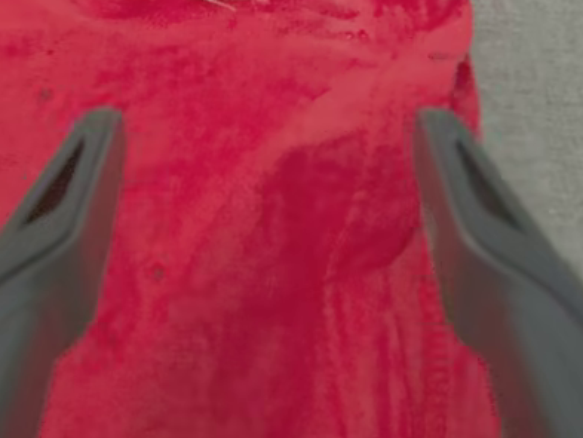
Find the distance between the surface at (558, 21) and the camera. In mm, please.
approx. 219 millimeters
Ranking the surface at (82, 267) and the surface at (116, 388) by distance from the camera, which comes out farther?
the surface at (116, 388)
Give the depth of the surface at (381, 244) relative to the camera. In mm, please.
approx. 168 millimeters
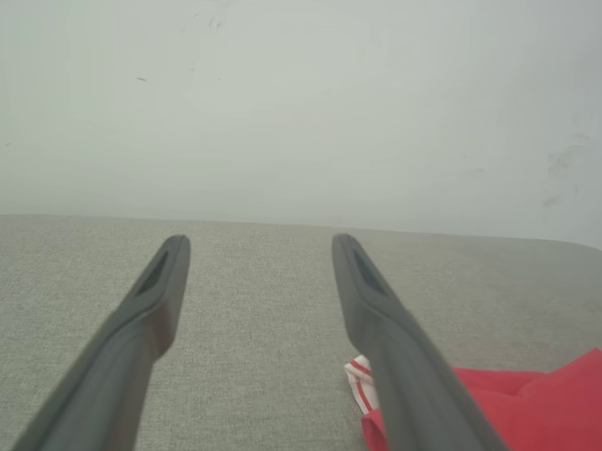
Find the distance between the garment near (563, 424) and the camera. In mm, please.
approx. 228 millimeters
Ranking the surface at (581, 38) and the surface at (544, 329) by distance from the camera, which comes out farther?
the surface at (581, 38)
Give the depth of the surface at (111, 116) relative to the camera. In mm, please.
approx. 556 millimeters
